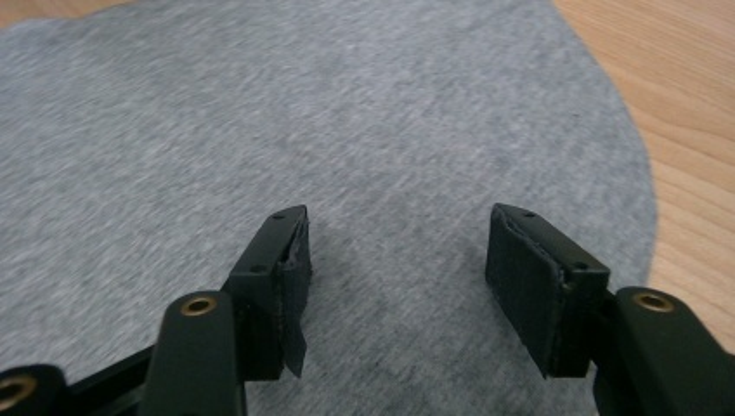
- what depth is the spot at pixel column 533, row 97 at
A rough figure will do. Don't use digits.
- five inches
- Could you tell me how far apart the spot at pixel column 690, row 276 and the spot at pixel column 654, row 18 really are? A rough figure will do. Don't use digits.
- five inches
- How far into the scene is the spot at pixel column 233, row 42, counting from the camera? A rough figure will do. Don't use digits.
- six inches
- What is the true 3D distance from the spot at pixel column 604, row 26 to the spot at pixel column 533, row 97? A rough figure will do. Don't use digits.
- two inches
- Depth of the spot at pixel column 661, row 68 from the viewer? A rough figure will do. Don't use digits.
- six inches
